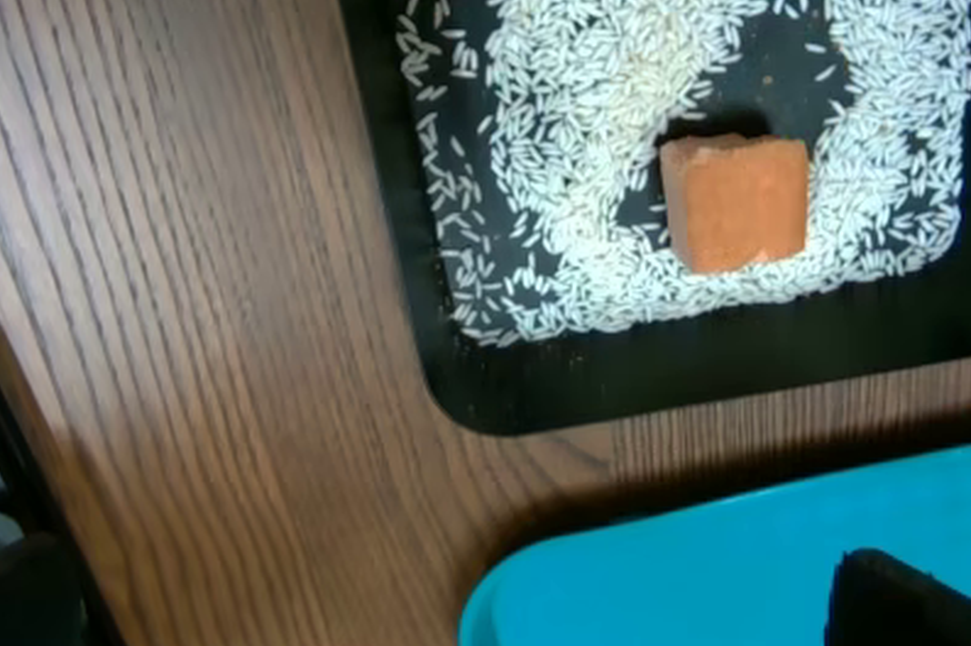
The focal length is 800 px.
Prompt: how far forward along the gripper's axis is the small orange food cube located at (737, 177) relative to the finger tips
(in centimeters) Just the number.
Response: 14.4

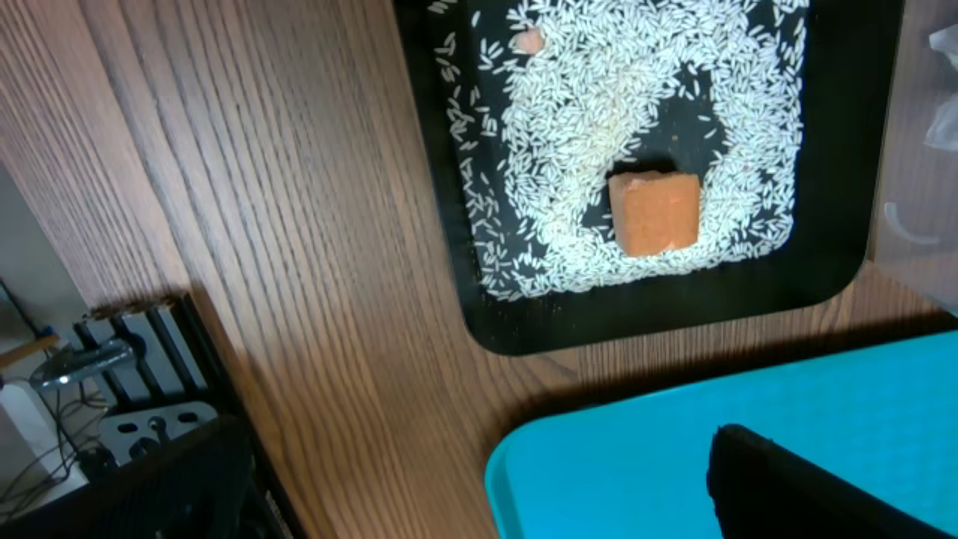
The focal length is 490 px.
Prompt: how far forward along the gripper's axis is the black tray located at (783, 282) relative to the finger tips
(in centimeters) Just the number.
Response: 16.2

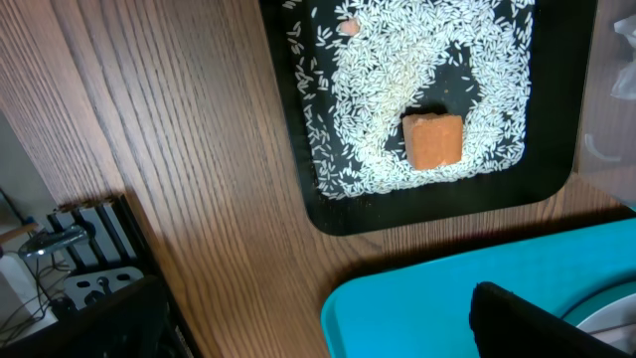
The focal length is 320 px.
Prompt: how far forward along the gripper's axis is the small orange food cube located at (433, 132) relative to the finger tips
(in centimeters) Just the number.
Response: 14.4

